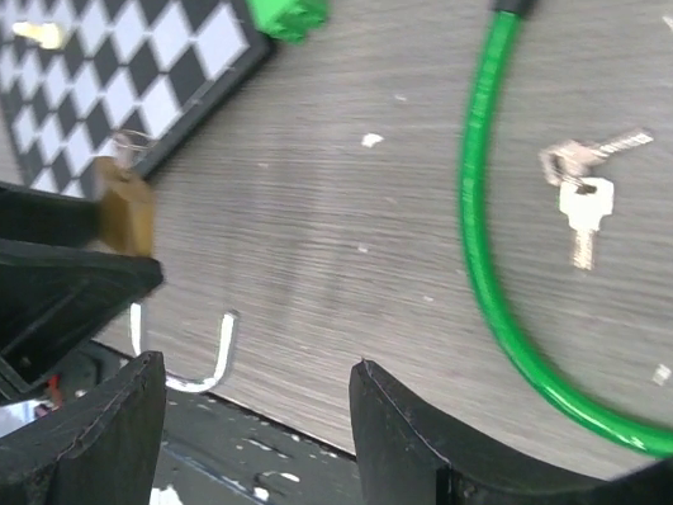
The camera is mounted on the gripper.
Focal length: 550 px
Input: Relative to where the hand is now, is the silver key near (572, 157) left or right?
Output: I'd say right.
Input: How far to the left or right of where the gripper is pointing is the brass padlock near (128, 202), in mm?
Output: 60 millimetres left to line up with the brass padlock near (128, 202).
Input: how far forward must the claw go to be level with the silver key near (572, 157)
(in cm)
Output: Close to 12.5 centimetres.
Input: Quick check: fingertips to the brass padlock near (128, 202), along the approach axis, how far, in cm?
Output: 11.0 centimetres more.
